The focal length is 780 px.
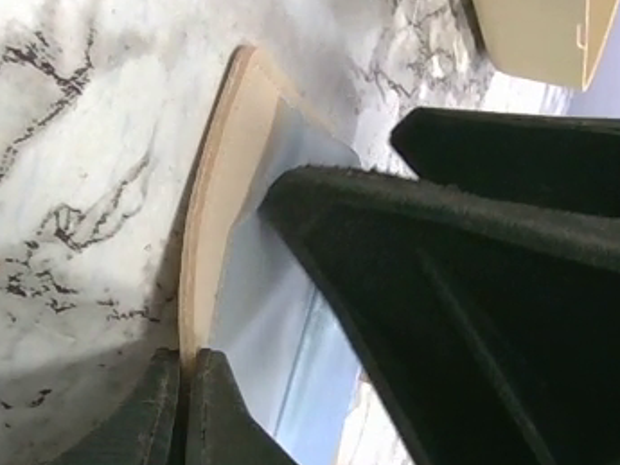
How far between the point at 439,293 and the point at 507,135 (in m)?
0.075

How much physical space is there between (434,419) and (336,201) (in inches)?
1.85

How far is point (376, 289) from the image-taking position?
158mm

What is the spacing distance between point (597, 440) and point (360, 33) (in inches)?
4.67

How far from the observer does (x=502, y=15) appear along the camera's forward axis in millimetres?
287

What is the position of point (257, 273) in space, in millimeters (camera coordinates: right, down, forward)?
(-12, 10, 180)

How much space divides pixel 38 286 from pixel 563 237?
0.084 metres

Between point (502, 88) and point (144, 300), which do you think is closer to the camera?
point (144, 300)

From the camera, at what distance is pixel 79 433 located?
0.442ft

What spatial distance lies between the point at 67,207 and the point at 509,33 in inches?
9.01

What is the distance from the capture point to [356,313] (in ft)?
0.530

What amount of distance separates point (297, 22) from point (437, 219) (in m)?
0.056

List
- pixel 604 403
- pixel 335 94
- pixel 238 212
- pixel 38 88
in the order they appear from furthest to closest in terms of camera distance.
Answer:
1. pixel 335 94
2. pixel 238 212
3. pixel 604 403
4. pixel 38 88

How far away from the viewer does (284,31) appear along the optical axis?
16.6 cm

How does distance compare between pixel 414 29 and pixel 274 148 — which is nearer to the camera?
pixel 274 148

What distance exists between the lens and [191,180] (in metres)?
0.147

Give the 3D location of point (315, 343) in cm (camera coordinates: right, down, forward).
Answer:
(0.1, 3.3, 22.9)

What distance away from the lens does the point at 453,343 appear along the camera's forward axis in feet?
0.498

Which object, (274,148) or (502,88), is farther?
(502,88)

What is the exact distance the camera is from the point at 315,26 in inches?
7.08

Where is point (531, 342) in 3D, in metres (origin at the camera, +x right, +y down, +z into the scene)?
(0.039, 0.020, 0.143)

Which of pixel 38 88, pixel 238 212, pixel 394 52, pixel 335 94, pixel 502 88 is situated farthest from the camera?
pixel 502 88

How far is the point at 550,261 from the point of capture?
0.450 feet
